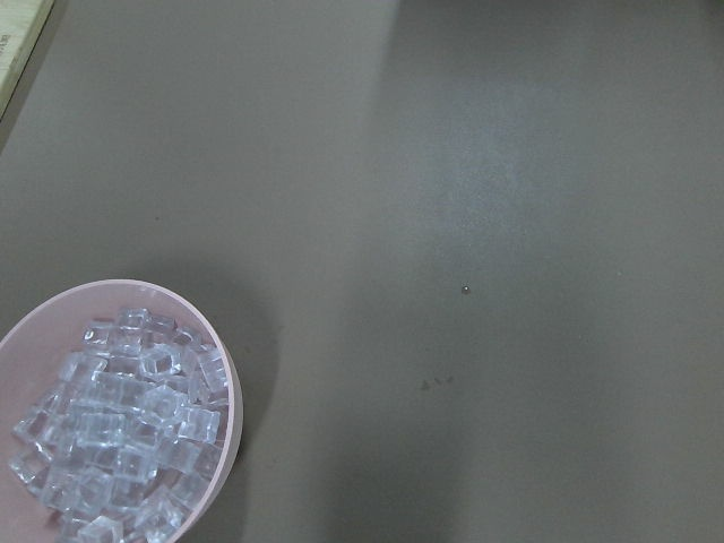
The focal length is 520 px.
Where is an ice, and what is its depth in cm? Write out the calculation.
Position in the image: (199, 423)
Edges: (181, 421), (217, 428)
Size in the image = sqrt((217 - 181)**2 + (428 - 421)**2) = 37 px
Actual size ~ 2.7 cm
Distance = focal length * actual size / size in the image = 520 * 2.7 / 37 = 37.9 cm
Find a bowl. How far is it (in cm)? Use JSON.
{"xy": [34, 347], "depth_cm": 40.3}
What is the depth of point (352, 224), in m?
0.481
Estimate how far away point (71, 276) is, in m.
0.504
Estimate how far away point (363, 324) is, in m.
0.450
